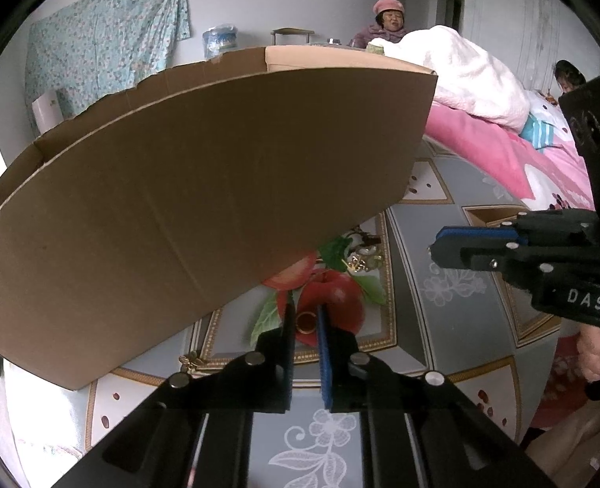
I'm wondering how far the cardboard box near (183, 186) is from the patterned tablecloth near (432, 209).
Just about 0.191 m.
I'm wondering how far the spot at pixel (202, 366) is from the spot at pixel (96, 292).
Just about 0.068 m.
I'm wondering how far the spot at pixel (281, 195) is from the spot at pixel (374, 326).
Just about 0.085 m.
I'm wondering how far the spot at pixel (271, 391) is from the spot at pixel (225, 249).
Just about 0.061 m.
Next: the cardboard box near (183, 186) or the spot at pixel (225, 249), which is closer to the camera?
I'd say the cardboard box near (183, 186).
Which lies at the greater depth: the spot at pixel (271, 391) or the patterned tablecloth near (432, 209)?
It would be the patterned tablecloth near (432, 209).
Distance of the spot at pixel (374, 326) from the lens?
Estimated at 0.124 m.
